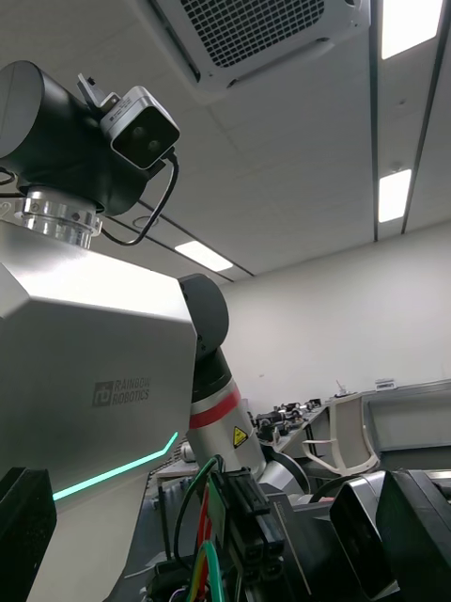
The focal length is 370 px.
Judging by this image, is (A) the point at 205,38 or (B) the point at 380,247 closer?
(A) the point at 205,38

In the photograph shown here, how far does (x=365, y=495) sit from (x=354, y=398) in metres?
2.907

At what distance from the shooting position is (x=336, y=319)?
5.228 metres

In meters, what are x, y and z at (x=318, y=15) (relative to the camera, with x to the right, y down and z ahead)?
(0.463, -1.344, 1.712)

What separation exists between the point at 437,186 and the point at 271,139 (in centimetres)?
218.3

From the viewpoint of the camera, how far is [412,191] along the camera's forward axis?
3.851m

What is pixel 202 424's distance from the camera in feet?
1.437

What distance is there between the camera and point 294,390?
5.264 metres

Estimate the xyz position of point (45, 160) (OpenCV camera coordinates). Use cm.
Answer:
(-11.7, -9.5, 24.6)

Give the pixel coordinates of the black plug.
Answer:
[248,527]

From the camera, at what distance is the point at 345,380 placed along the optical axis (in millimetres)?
4979

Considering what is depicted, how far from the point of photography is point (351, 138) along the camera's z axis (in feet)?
9.323

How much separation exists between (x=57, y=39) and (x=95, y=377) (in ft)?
7.071

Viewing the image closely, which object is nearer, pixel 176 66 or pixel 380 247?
pixel 176 66

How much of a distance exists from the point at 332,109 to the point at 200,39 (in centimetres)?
112.4

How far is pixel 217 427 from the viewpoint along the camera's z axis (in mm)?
440

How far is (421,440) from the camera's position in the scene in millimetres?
4358

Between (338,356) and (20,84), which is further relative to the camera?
(338,356)
